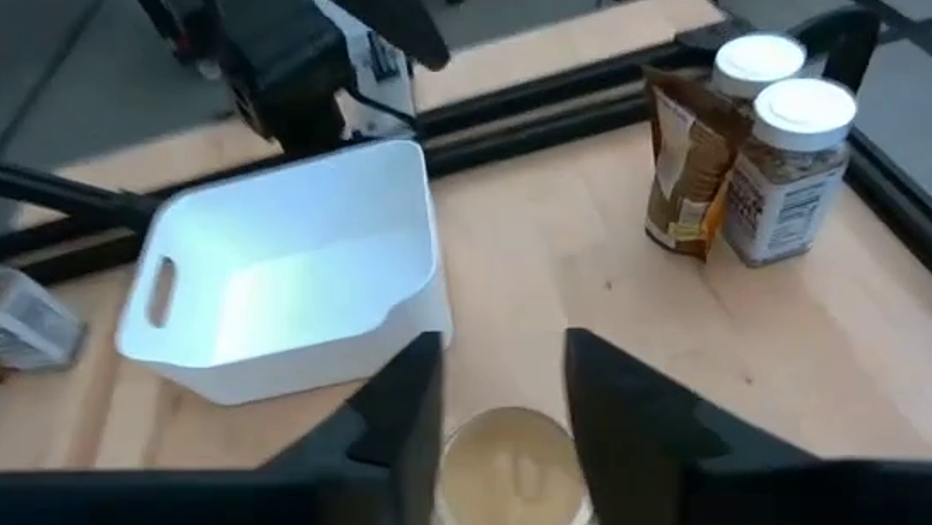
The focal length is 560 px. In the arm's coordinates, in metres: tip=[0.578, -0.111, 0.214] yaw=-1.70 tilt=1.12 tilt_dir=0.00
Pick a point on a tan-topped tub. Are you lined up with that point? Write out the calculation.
Tan-topped tub: at (513, 483)
Spot straight below the gripper: (555, 521)
Offset right in the picture ≈ -0.013 m
Offset up in the picture ≈ 0.013 m
Picture right, in the arm's axes = (cos(yaw), sin(yaw)) = (cos(-1.70), sin(-1.70)) = (-0.129, -0.992)
Picture up, in the arm's axes = (-sin(yaw), cos(yaw)) = (0.992, -0.129)
Move = offset right * picture right + offset up * picture up = -0.013 * (-0.129, -0.992) + 0.013 * (0.992, -0.129) = (0.015, 0.011) m
Target = tip + move = (0.578, -0.111) + (0.015, 0.011) = (0.593, -0.100) m
Length of the move = sqrt(0.015^2 + 0.011^2) = 0.019 m
Lined up (within 0.02 m)? 0.019 < 0.02, so yes
